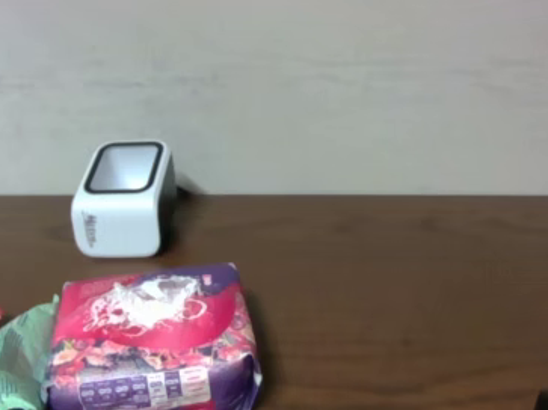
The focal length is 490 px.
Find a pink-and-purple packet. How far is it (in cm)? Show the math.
Location: (153, 367)
Opposite edges: (48, 368), (253, 339)
Apparent size = sqrt((253 - 48)**2 + (368 - 339)**2) = 207 px
Actual size ~ 12.0 cm
Depth = focal length * actual size / apparent size = 490 * 12.0 / 207 = 28.4 cm
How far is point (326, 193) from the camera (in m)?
0.603
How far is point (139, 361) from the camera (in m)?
0.285
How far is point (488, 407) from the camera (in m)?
0.310
